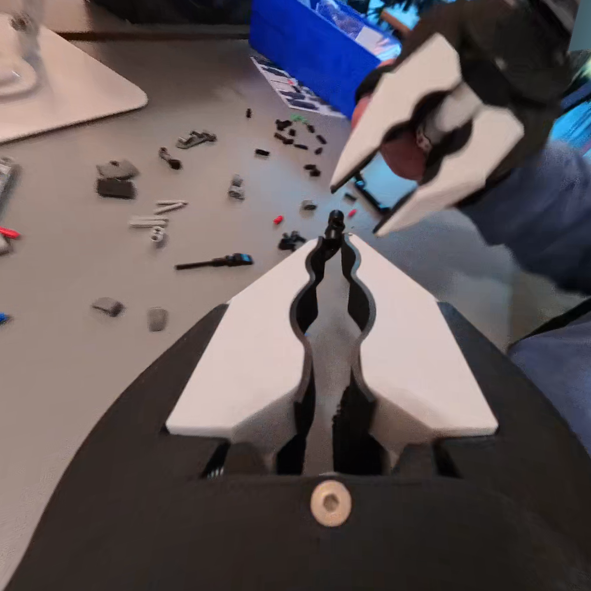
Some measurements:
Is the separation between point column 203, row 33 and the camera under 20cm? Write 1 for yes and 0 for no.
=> 0
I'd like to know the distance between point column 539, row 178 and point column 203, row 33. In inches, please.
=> 21.6in
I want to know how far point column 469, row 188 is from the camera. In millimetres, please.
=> 156mm
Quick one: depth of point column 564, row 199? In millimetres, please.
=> 264mm
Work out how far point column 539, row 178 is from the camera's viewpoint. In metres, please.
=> 0.256m
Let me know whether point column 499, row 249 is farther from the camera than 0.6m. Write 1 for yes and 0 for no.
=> 0
